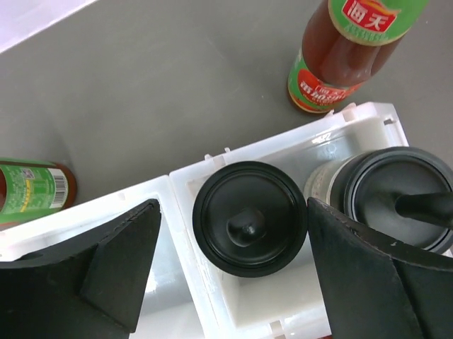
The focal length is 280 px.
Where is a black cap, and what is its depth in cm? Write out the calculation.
Location: (249, 215)
Edges: (249, 162), (249, 277)
Span in the image = 277 - 162 = 115 px
Actual span ≈ 5.9 cm
Depth = focal length * actual span / span in the image = 280 * 5.9 / 115 = 14.4 cm
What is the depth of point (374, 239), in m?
0.09
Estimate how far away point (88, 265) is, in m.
0.08
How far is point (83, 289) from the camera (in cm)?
7.5
